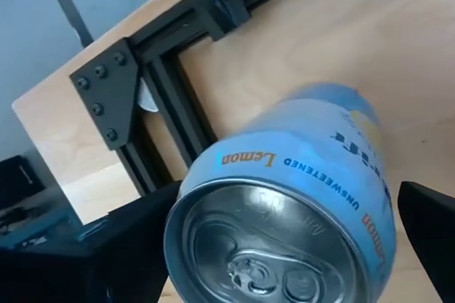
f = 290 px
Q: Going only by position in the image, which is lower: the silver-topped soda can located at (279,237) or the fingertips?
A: The silver-topped soda can located at (279,237) is lower in the image.
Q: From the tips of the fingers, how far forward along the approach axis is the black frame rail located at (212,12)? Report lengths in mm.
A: Approximately 74 millimeters.
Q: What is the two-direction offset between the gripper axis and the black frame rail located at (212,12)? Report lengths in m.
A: To line the gripper up with the black frame rail located at (212,12) in its own frame, it should move 0.036 meters to the left and 0.070 meters up.
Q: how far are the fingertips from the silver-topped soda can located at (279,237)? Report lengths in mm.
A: The fingertips are 39 millimeters from the silver-topped soda can located at (279,237).
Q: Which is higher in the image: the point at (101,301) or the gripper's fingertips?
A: The gripper's fingertips are higher in the image.
